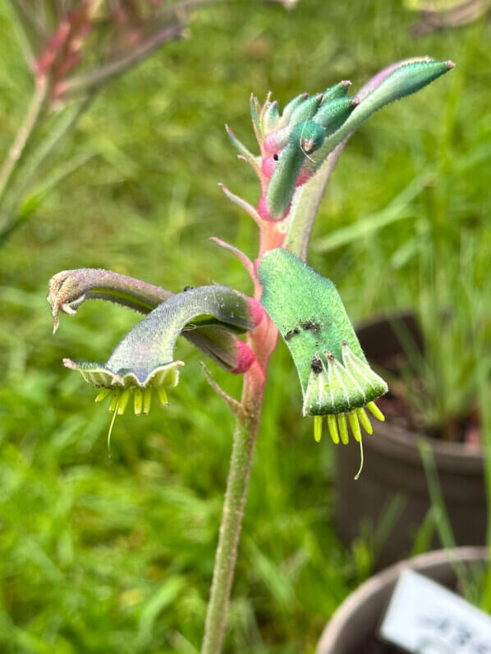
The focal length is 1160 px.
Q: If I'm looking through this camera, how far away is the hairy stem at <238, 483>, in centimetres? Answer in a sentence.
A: The hairy stem at <238, 483> sits about 37 centimeters away.
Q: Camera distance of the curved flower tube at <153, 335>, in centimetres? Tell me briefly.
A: 30 centimeters.
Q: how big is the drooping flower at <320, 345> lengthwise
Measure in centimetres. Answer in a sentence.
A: I'd put the drooping flower at <320, 345> at 5 centimeters.
